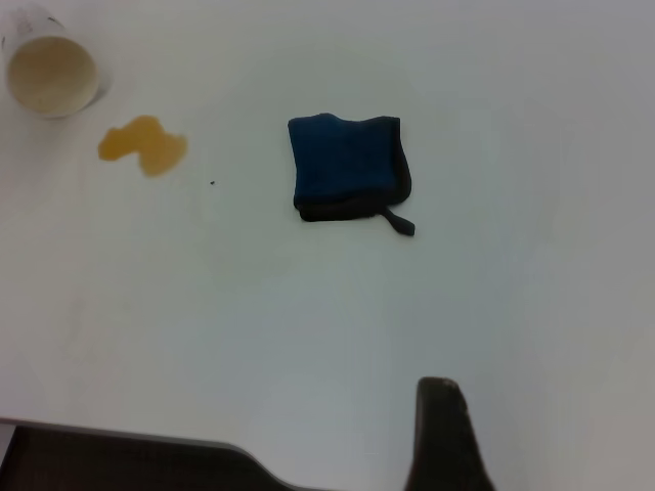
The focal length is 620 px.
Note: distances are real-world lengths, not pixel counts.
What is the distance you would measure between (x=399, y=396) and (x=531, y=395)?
0.098 m

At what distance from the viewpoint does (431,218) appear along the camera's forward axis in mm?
562

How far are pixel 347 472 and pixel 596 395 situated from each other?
7.64 inches

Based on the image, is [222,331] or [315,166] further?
[315,166]

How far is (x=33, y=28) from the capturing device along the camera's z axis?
60.4 centimetres

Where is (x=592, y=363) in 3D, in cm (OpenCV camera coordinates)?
(20.7, 8.7, 48.2)

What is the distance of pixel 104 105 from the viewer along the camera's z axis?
660mm

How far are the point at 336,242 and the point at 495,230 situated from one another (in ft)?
0.463

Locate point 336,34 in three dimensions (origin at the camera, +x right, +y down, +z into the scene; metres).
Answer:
(0.016, -0.243, 0.702)

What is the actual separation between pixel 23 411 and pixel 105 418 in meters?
0.067

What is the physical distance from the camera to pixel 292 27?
712 mm

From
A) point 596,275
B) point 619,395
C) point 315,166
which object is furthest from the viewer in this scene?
point 315,166

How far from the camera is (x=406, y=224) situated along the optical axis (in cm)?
55.9

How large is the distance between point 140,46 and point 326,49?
0.210m

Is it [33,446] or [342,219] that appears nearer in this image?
[33,446]

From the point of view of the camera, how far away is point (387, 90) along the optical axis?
0.651m

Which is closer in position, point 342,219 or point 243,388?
point 243,388

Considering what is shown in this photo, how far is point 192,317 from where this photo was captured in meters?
0.522

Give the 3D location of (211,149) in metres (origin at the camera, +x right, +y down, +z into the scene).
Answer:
(-0.110, -0.100, 0.619)

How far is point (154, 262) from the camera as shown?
1.814 feet

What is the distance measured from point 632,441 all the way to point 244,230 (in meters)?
0.352

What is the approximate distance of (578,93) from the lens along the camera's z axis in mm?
633

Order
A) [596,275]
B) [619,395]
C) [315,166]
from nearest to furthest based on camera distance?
[619,395], [596,275], [315,166]
